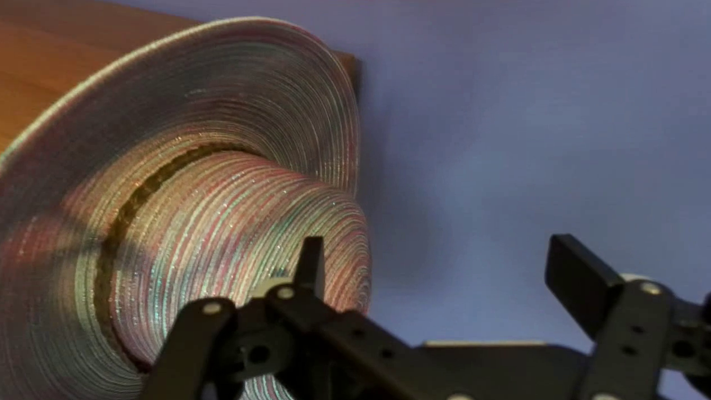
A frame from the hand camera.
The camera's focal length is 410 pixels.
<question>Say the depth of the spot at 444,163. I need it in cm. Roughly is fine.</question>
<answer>47cm</answer>
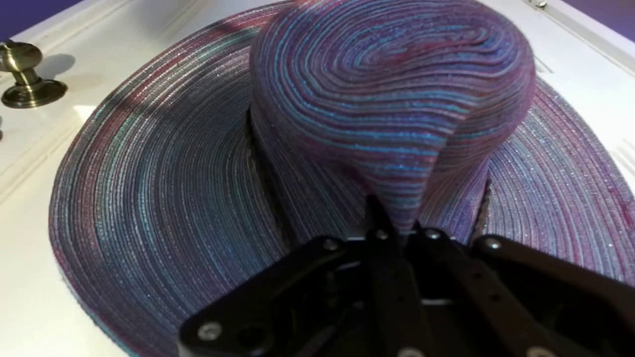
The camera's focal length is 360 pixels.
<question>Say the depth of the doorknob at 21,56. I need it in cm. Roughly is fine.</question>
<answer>42cm</answer>
